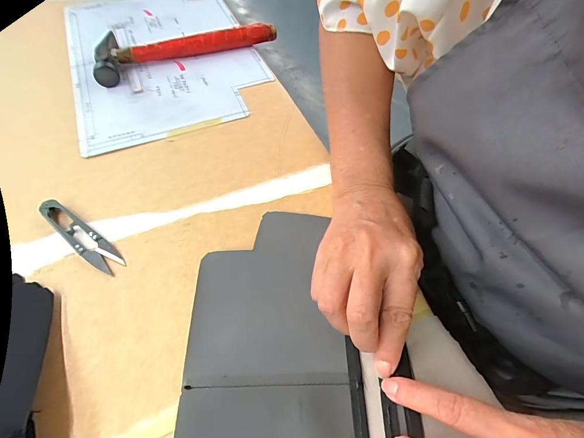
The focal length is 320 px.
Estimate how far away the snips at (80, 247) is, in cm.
29.3
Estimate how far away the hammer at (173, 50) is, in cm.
46.2
